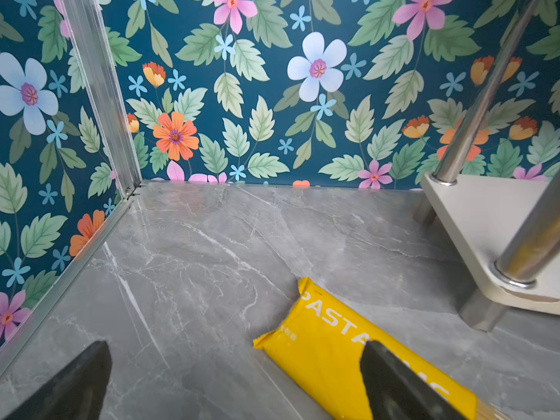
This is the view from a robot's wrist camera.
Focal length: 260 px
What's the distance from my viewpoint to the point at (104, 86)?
39.6 cm
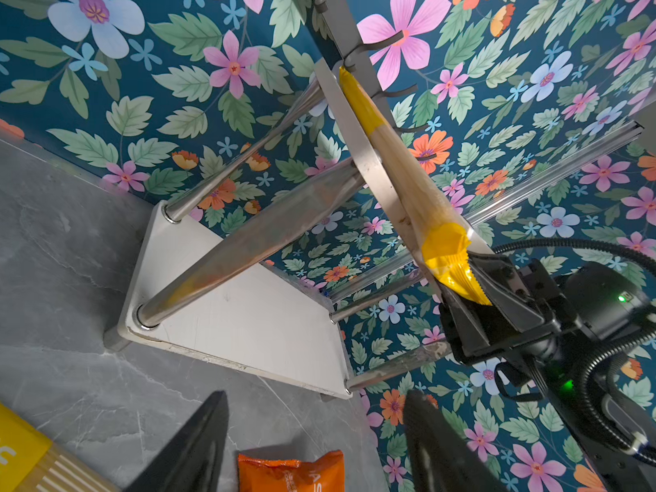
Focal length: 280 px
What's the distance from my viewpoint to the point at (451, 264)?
19.1 cm
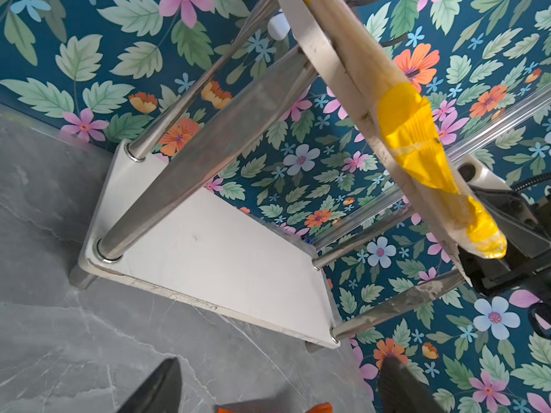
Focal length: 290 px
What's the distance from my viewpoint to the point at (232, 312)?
41.7 cm
